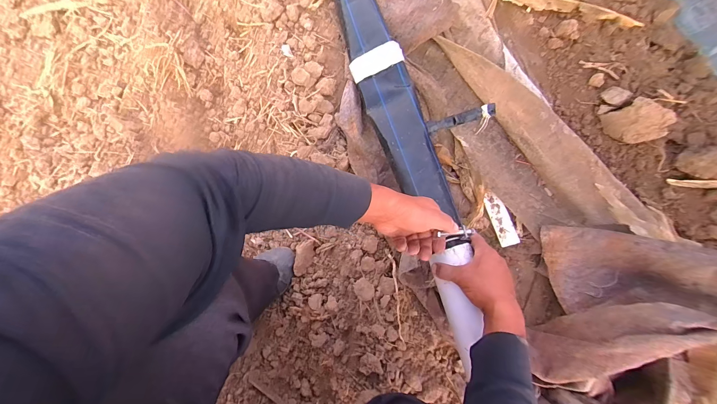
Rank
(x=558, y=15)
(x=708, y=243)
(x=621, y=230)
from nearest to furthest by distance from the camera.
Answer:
1. (x=621, y=230)
2. (x=708, y=243)
3. (x=558, y=15)

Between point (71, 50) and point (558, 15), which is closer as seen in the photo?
point (558, 15)

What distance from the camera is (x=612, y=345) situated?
0.471 meters

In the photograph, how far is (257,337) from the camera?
0.668 meters

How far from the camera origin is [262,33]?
0.783 m

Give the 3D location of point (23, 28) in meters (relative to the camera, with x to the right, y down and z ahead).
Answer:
(-1.000, -0.517, 0.918)

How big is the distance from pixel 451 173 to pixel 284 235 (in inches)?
16.17

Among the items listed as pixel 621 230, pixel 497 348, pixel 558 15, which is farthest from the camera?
pixel 558 15

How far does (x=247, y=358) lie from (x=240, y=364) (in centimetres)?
1.8

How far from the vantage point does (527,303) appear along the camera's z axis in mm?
647

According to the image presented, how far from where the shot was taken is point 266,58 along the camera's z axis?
2.526 feet

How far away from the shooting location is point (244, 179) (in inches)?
11.03

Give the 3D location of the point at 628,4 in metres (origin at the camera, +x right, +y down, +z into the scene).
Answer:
(0.710, -0.519, 0.810)

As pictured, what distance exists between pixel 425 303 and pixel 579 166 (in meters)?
0.419

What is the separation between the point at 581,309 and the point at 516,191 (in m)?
0.250

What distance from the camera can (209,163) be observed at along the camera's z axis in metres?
0.263

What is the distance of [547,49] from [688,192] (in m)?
0.478

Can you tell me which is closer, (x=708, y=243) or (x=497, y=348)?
(x=497, y=348)

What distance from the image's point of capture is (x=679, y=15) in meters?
0.788

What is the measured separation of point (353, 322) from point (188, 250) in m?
0.488

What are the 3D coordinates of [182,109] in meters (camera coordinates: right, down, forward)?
(-0.461, -0.243, 0.806)

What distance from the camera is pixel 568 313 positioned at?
0.570 meters

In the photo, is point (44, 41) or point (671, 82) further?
point (44, 41)
